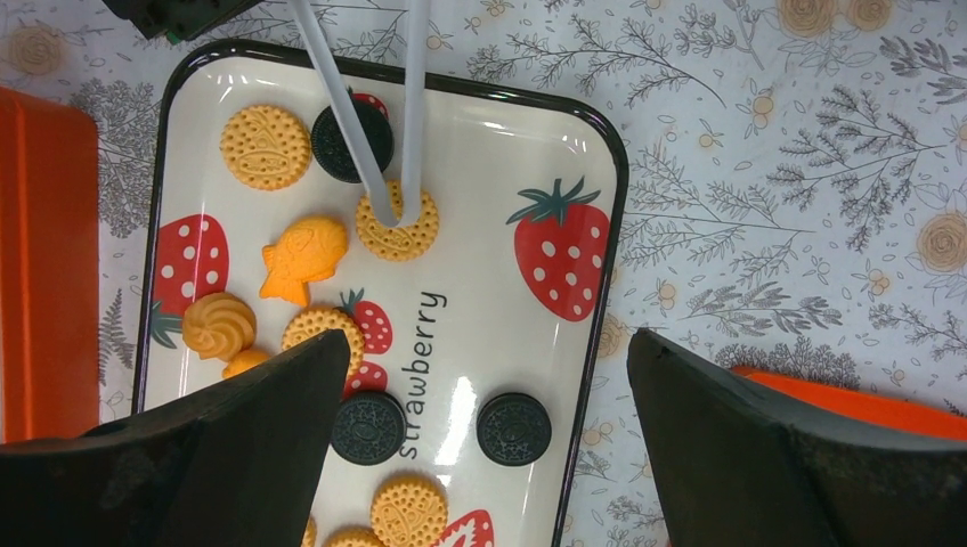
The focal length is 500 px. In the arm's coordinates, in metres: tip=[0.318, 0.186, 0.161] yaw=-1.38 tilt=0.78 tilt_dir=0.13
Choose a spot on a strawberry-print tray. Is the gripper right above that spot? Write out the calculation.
Strawberry-print tray: at (488, 308)
Going straight down, the gripper lands at: (473, 285)
Error right in the image ≈ 0.009 m
Error up in the image ≈ -0.014 m
Image right, in the arm's axes = (cos(yaw), sin(yaw)) = (cos(-1.38), sin(-1.38)) = (0.190, -0.982)
Image up, in the arm's axes = (-sin(yaw), cos(yaw)) = (0.982, 0.190)
Move = error right × image right + error up × image up = 0.009 × (0.190, -0.982) + (-0.014) × (0.982, 0.190) = (-0.012, -0.011) m
Target = tip + move = (0.318, 0.186) + (-0.012, -0.011) = (0.306, 0.175) m
Distance to move = √((-0.012)² + (-0.011)²) = 0.016 m
Lined up (within 0.02 m)? 0.016 < 0.02, so yes
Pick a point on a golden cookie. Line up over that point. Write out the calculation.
Golden cookie: at (263, 145)
Going straight down, the gripper lands at: (473, 285)
Error right in the image ≈ -0.118 m
Error up in the image ≈ 0.084 m
Image right, in the arm's axes = (cos(yaw), sin(yaw)) = (cos(-1.38), sin(-1.38)) = (0.190, -0.982)
Image up, in the arm's axes = (-sin(yaw), cos(yaw)) = (0.982, 0.190)
Move = error right × image right + error up × image up = -0.118 × (0.190, -0.982) + 0.084 × (0.982, 0.190) = (0.060, 0.132) m
Target = tip + move = (0.318, 0.186) + (0.060, 0.132) = (0.378, 0.318) m
Distance to move = √(0.060² + 0.132²) = 0.145 m
Lined up to begin with (within 0.02 m)? 0.145 ≥ 0.02, so no
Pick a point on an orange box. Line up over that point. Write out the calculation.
Orange box: at (48, 131)
Going straight down, the gripper lands at: (473, 285)
Error right in the image ≈ -0.217 m
Error up in the image ≈ 0.087 m
Image right, in the arm's axes = (cos(yaw), sin(yaw)) = (cos(-1.38), sin(-1.38)) = (0.190, -0.982)
Image up, in the arm's axes = (-sin(yaw), cos(yaw)) = (0.982, 0.190)
Move = error right × image right + error up × image up = -0.217 × (0.190, -0.982) + 0.087 × (0.982, 0.190) = (0.044, 0.230) m
Target = tip + move = (0.318, 0.186) + (0.044, 0.230) = (0.362, 0.416) m
Distance to move = √(0.044² + 0.230²) = 0.234 m
Lined up to begin with (within 0.02 m)? 0.234 ≥ 0.02, so no
